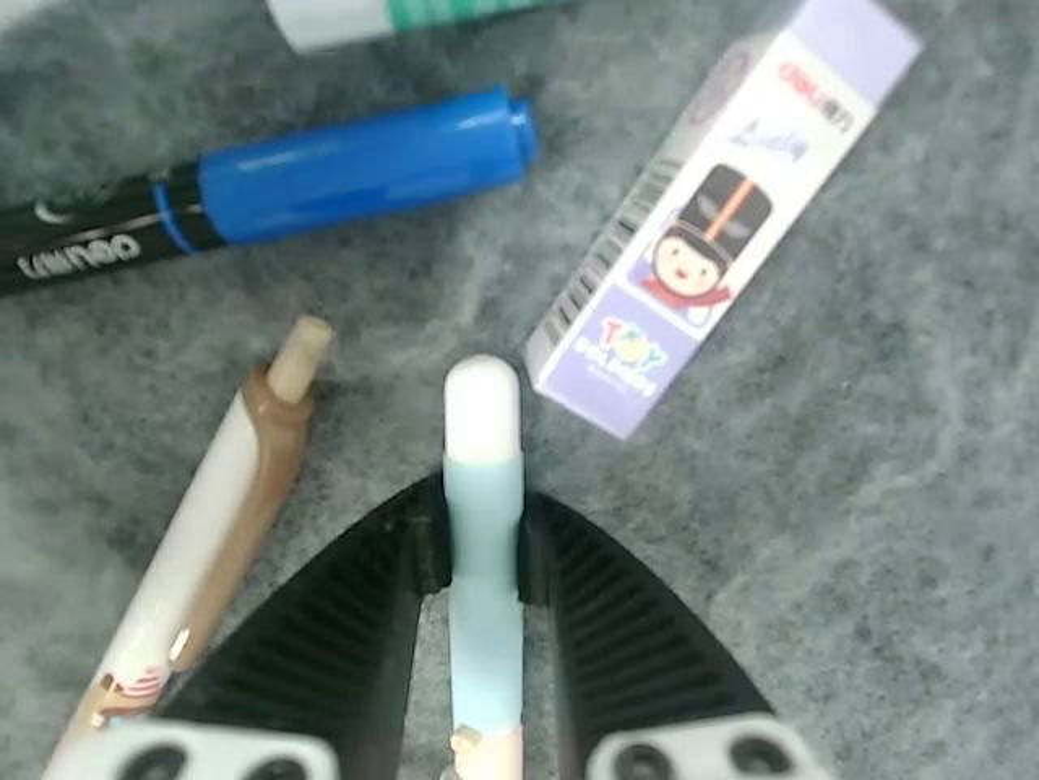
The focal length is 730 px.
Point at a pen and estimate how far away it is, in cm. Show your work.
Location: (247, 472)
Edges: (168, 532), (245, 572)
Size in pixels = √((245 − 168)² + (572 − 532)²) = 87 px
Actual size ≈ 1.2 cm
Depth = focal length × actual size ÷ size in pixels = 730 × 1.2 ÷ 87 = 10.1 cm
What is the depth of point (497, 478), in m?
0.115
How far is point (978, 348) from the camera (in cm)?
11.3
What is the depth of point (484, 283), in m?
0.107
